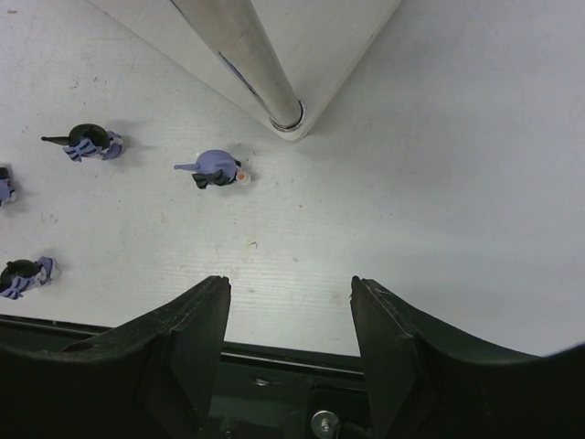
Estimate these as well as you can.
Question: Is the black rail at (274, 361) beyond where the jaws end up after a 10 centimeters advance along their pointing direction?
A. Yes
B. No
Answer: B

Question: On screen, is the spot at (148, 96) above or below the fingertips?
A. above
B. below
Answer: A

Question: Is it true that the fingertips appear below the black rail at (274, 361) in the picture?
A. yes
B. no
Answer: B

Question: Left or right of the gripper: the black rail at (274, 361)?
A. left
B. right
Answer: A

